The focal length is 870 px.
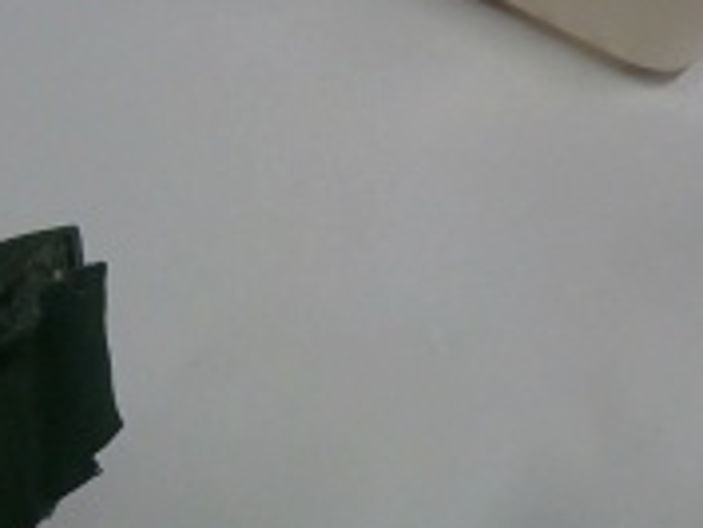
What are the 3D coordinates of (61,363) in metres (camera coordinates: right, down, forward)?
(-0.026, 0.009, 0.082)

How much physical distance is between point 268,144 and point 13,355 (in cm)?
20.8

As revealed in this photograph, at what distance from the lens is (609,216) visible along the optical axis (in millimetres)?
278

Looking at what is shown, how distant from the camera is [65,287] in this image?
0.267 ft

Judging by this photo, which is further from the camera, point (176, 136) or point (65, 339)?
point (176, 136)

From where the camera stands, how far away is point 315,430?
202mm

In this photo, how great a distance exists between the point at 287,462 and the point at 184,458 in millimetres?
22

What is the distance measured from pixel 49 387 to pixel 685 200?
25.6cm

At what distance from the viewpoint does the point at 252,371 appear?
21.2 cm

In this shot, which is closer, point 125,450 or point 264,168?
point 125,450

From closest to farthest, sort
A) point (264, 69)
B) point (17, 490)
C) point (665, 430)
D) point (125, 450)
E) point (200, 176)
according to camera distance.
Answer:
point (17, 490) < point (125, 450) < point (665, 430) < point (200, 176) < point (264, 69)

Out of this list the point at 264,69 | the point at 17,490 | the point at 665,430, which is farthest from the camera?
the point at 264,69

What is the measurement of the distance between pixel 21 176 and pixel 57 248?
18.2cm

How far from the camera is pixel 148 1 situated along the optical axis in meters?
0.331

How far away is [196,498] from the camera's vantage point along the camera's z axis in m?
0.186

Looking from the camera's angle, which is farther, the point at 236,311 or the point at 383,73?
the point at 383,73

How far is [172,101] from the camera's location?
28.7 cm

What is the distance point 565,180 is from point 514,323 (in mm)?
75

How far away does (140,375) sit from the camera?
20.6 cm

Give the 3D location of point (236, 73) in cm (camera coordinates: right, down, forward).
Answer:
(-3.9, -6.7, 30.4)

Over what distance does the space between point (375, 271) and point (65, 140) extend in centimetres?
10.1

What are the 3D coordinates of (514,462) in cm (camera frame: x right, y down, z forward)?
(3.9, 4.7, 20.2)

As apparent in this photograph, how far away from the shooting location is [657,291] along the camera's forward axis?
254 mm
